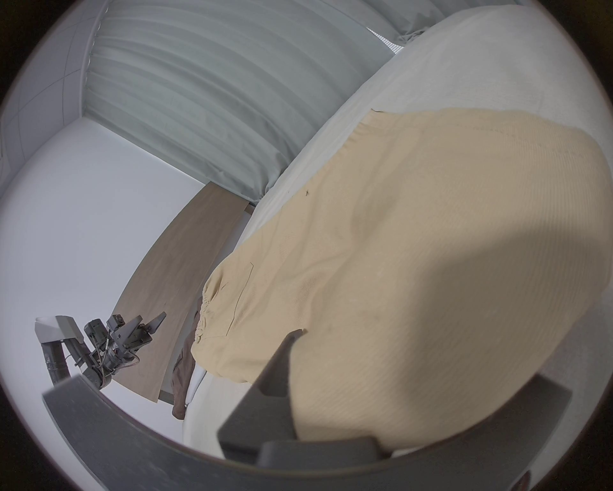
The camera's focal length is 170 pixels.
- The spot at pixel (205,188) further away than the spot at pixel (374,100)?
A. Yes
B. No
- A.
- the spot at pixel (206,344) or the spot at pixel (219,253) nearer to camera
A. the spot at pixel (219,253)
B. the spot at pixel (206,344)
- B.
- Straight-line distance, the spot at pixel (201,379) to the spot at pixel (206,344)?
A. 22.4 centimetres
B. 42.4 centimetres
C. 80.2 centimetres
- A.
